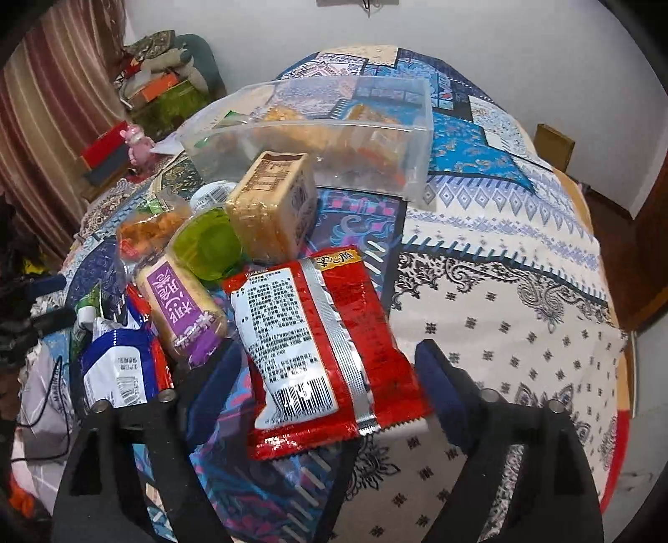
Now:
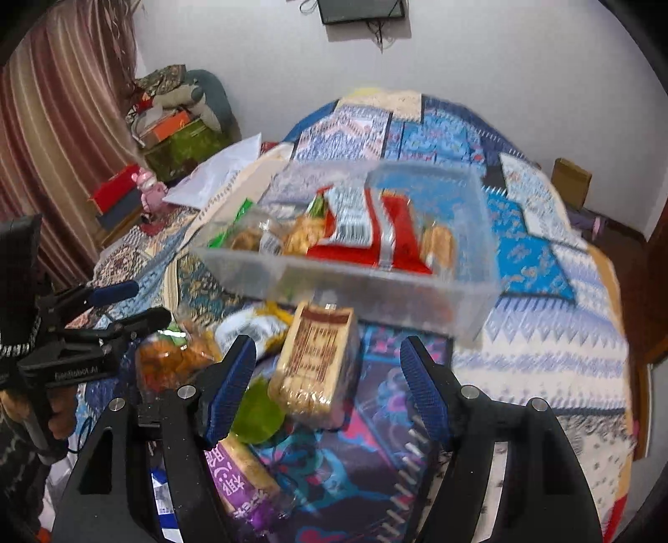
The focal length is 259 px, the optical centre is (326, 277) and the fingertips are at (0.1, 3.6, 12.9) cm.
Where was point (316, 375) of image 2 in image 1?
[268, 187]
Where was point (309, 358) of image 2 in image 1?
[264, 178]
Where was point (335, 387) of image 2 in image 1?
[284, 197]
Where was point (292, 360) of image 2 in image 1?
[250, 181]
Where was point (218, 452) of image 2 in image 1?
[174, 285]
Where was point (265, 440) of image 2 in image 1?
[218, 276]
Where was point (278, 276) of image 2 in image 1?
[250, 155]
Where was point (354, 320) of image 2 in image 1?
[309, 166]
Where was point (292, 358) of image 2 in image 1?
[250, 180]
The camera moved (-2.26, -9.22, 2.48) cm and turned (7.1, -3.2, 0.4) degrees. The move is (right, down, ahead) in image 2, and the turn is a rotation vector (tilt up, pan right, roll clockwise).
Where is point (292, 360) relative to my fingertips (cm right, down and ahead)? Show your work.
Same point in image 1: (250, 181)
Lens distortion: too large to triangulate
Estimated depth ~ 14.6 cm
Right of the camera ~ -2.0 cm
Down from the camera ~ 4.9 cm
Offset = (right, down, depth) - fingertips = (-2.0, 4.9, 14.6) - (0.1, 3.6, 12.9) = (-2.1, 1.3, 1.7) cm
Between the fingers? maybe
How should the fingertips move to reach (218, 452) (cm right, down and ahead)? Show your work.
Same point in image 1: (174, 285)
Lens distortion: too large to triangulate
Estimated depth ~ 13.4 cm
Right of the camera ~ -7.3 cm
Down from the camera ~ 11.9 cm
Offset = (right, down, depth) - fingertips = (-7.3, 11.9, 13.4) - (0.1, 3.6, 12.9) = (-7.4, 8.3, 0.5) cm
Between the fingers? no
